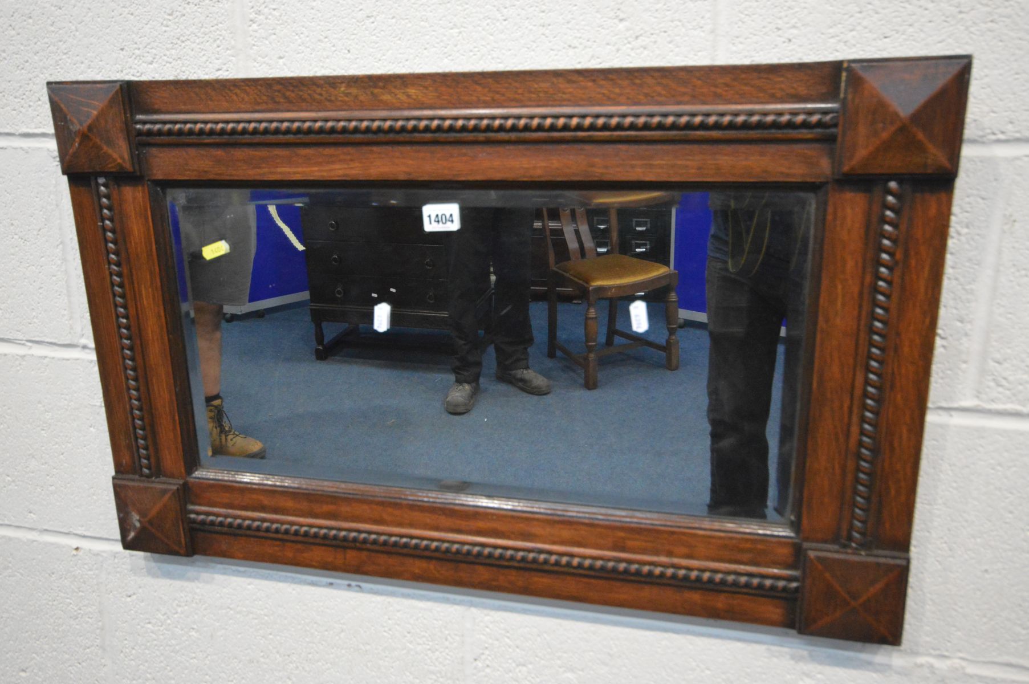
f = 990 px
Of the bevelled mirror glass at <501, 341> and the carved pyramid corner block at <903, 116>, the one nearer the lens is the carved pyramid corner block.
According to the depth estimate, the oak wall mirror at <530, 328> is 39.7 in from the camera.
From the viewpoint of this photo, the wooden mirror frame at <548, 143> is 33.8 in away.
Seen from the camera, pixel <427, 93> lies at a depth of 34.4 in.
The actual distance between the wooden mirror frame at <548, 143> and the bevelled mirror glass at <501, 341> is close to 9.6 in.
